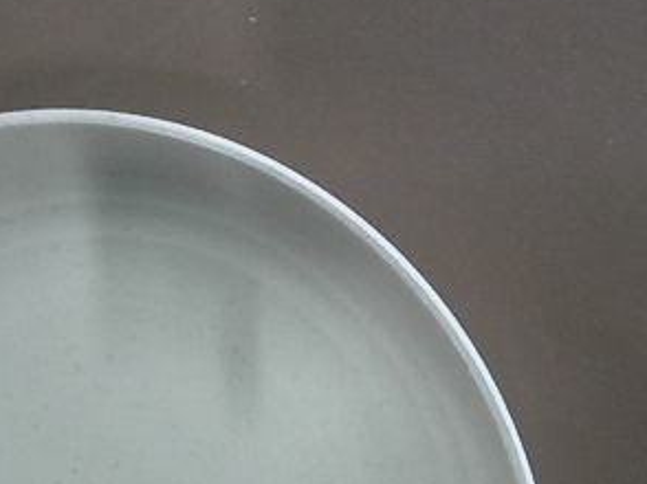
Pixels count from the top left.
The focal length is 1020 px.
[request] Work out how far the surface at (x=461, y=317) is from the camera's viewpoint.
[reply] 230mm
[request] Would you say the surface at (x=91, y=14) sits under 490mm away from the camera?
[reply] Yes
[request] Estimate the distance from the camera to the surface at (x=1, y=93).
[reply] 249mm
